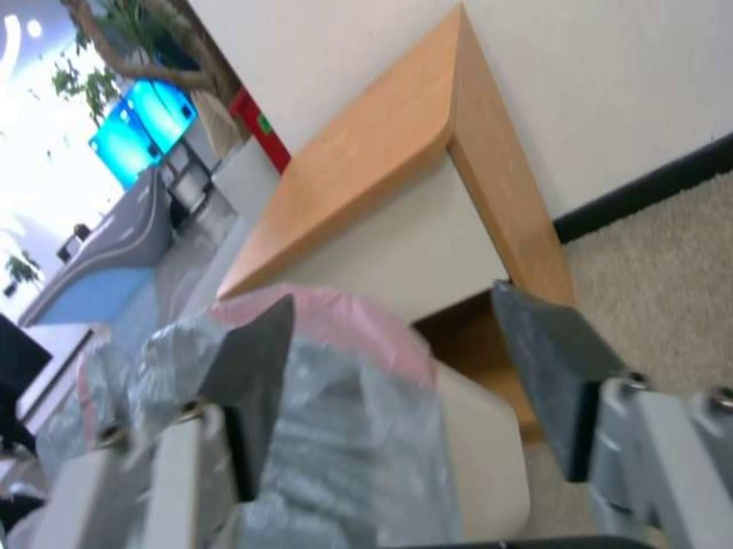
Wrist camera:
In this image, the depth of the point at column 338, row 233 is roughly 45.2 centimeters.
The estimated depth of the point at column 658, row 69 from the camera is 60.8 centimeters.
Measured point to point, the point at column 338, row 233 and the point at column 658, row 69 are 57.7 centimeters apart.
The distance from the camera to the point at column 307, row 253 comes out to 47.5 centimeters.
